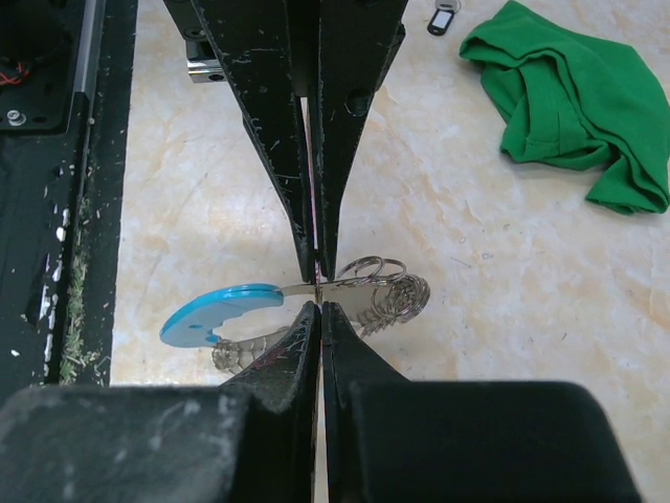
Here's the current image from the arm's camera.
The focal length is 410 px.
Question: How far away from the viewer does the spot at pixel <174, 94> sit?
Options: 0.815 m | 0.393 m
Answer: 0.393 m

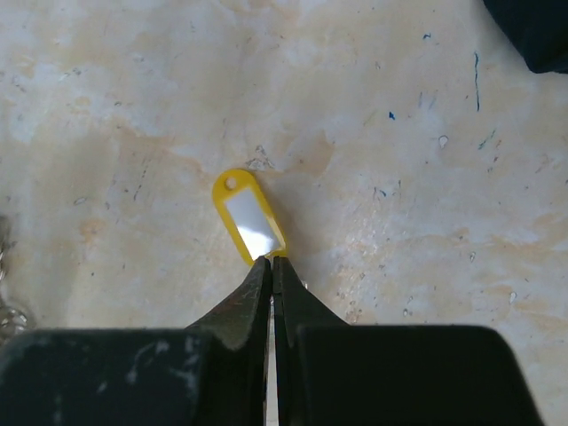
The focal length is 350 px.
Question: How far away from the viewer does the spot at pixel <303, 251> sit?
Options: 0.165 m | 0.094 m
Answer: 0.165 m

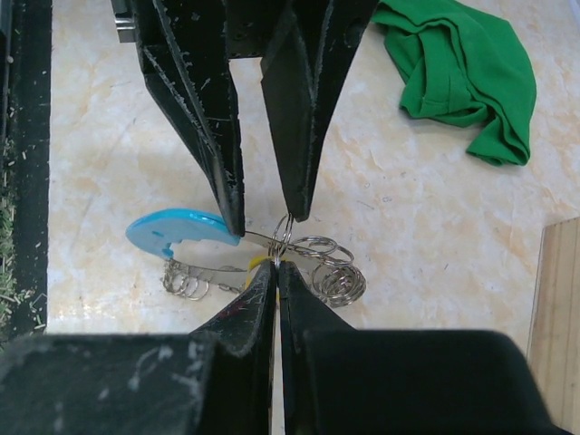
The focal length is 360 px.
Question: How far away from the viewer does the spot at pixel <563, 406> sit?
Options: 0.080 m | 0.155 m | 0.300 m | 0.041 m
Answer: 0.300 m

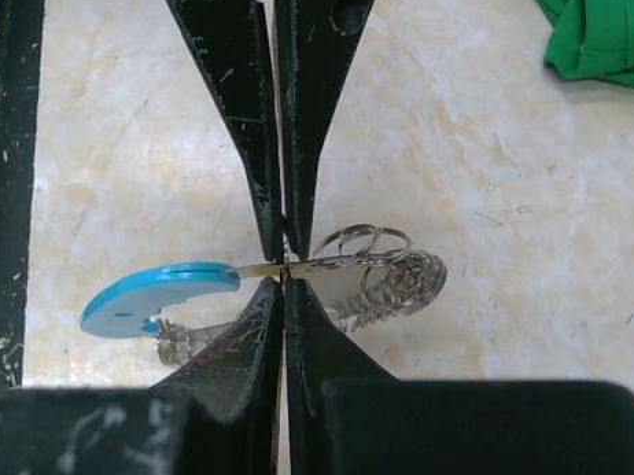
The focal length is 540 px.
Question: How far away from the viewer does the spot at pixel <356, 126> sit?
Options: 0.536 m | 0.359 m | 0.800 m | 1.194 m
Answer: 0.359 m

